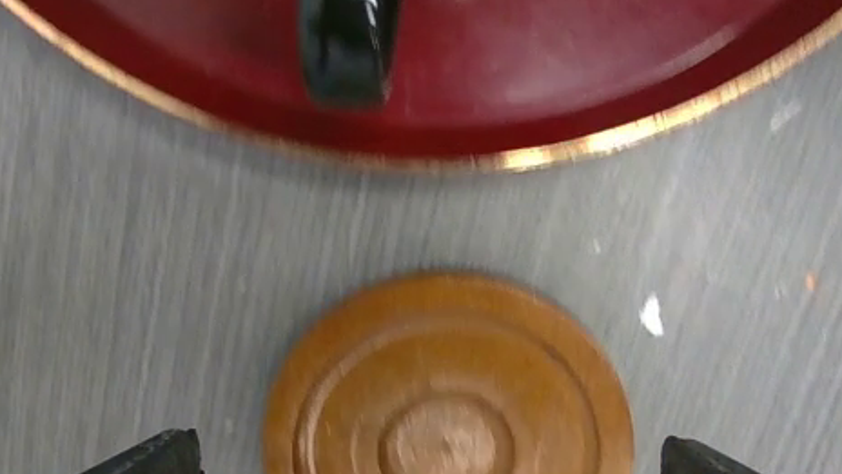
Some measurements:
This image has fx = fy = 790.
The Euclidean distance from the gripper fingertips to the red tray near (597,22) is 12.6 centimeters.
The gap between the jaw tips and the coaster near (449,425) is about 8.3 centimeters.
